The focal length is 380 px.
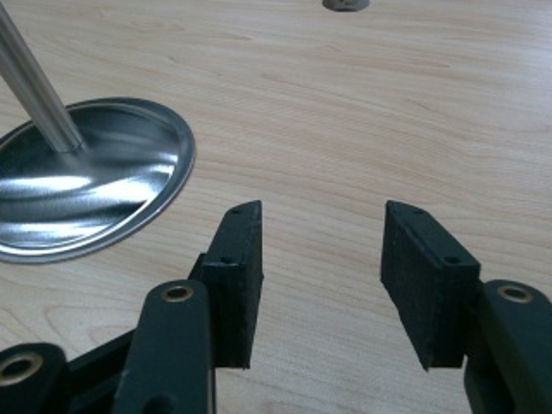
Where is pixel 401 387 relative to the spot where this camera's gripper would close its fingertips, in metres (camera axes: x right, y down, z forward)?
(0.037, 0.067, 0.039)

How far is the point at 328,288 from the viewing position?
0.595 ft

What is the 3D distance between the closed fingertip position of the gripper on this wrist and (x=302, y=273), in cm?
8.1

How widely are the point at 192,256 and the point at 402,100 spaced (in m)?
0.187

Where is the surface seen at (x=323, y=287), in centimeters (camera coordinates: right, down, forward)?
(2.3, 3.9, 18.2)

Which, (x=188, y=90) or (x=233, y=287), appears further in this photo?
(x=188, y=90)

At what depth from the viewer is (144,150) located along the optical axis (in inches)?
9.69

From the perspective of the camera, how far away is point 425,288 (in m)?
0.076

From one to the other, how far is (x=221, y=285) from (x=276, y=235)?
13.1 centimetres

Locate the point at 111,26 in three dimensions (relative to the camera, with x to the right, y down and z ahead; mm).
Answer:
(-165, -181, 382)

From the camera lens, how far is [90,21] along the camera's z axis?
39.3cm

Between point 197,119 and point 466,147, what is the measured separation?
18.5 centimetres

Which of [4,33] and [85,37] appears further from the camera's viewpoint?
[85,37]

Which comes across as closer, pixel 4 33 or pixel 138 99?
pixel 4 33

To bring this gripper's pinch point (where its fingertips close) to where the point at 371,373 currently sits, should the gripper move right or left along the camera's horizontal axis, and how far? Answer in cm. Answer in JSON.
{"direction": "right", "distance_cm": 2.6}

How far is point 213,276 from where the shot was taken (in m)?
0.073

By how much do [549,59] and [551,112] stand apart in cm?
7.6

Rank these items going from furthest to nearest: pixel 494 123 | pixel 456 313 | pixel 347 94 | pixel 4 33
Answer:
pixel 347 94 > pixel 494 123 > pixel 4 33 > pixel 456 313

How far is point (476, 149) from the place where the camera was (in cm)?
23.5

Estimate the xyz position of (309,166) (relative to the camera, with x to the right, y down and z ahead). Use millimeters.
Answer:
(21, -25, 235)

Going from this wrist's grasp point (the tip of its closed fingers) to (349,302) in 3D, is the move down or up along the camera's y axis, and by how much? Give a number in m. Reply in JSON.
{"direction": "down", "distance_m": 0.039}

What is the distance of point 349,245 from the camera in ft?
0.643

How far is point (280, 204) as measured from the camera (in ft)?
0.713

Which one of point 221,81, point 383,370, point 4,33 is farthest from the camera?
point 221,81

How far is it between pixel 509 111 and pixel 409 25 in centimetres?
14.2

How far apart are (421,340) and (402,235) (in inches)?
0.92

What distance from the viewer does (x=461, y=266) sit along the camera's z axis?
0.227 feet
